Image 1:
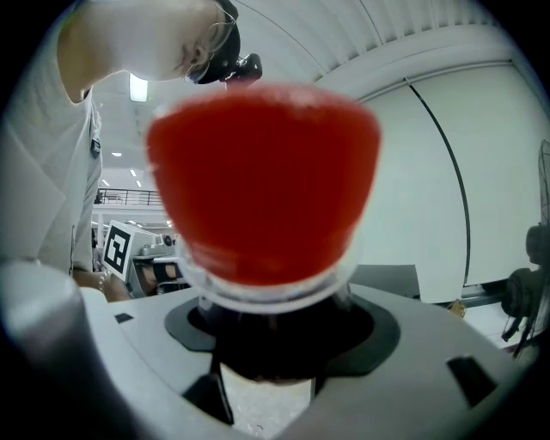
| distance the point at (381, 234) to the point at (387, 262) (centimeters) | 25.0 |
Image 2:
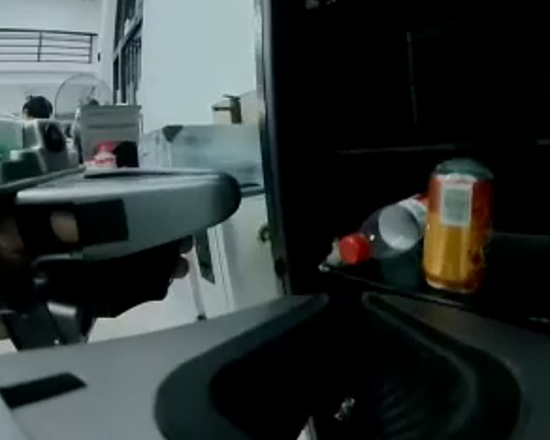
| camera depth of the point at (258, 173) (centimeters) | 131.0 |
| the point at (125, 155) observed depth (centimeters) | 214.5 |
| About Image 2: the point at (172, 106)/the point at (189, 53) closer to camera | point at (189, 53) |
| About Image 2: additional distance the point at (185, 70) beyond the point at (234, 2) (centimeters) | 65.3 |
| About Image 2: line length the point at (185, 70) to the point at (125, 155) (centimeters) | 80.4 |
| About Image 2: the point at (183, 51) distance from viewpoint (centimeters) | 201.6 |
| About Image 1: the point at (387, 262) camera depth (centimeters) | 87.1 |
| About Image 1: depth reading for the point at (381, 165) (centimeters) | 87.1 |
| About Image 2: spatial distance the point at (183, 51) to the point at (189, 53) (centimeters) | 11.5 |
